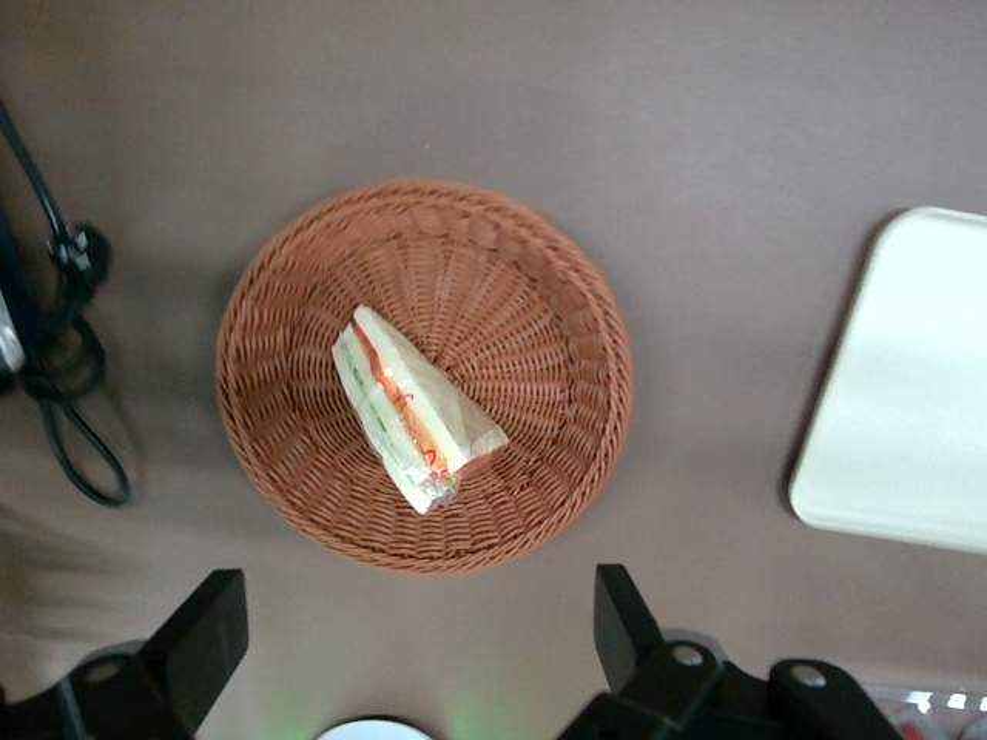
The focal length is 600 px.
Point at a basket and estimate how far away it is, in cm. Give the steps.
Position in the image: (498, 299)
Edge pixels: (218, 376), (631, 376)
Size in the image = 631 - 218 = 413 px
Physical size ≈ 28.8 cm
Depth = focal length · physical size / size in the image = 600 · 28.8 / 413 = 41.8 cm
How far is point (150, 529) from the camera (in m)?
0.52
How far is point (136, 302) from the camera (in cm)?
45.5
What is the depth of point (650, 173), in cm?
42.8
